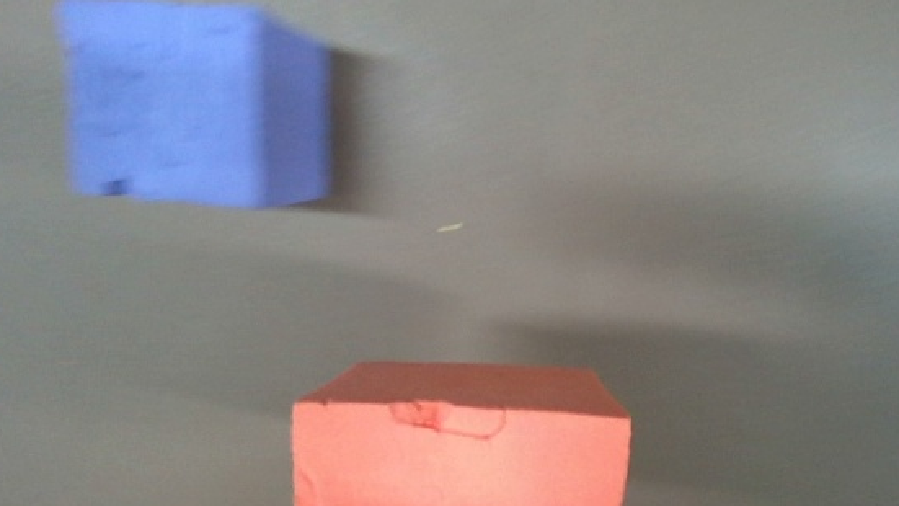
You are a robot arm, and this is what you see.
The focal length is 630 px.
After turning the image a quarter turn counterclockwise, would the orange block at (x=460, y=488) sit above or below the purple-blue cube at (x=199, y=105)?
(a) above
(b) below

(a)

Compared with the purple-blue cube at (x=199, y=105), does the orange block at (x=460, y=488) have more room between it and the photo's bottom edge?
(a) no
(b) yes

(a)

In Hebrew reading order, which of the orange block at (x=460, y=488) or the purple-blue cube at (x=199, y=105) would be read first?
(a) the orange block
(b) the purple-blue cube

(a)

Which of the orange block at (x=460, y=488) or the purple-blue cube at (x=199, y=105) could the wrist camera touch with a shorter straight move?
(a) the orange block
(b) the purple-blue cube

(a)

